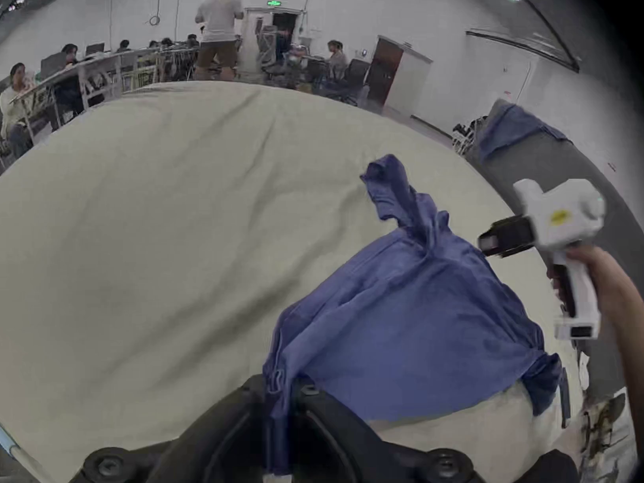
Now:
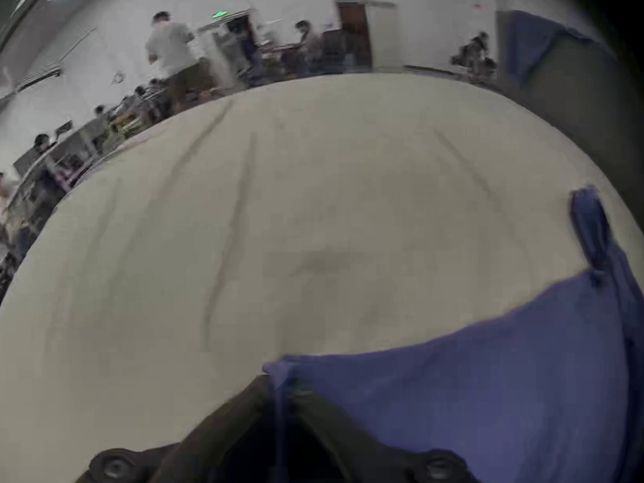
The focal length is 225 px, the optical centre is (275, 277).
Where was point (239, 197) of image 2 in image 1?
[264, 143]
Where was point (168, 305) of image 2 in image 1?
[226, 165]
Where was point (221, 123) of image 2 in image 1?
[252, 104]
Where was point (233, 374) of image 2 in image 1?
[256, 186]
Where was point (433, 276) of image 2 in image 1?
[336, 187]
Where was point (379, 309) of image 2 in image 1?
[312, 186]
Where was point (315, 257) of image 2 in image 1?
[293, 169]
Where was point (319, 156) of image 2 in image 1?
[306, 142]
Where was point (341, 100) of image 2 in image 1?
[332, 121]
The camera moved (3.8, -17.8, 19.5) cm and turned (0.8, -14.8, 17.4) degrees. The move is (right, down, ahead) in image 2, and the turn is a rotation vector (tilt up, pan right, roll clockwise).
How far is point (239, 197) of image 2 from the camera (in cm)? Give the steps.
Match in image 1: (264, 143)
Lens distortion: too large to triangulate
Depth ≈ 20.7 cm
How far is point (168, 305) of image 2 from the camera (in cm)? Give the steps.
Match in image 1: (226, 165)
Lens distortion: too large to triangulate
Depth ≈ 15.4 cm
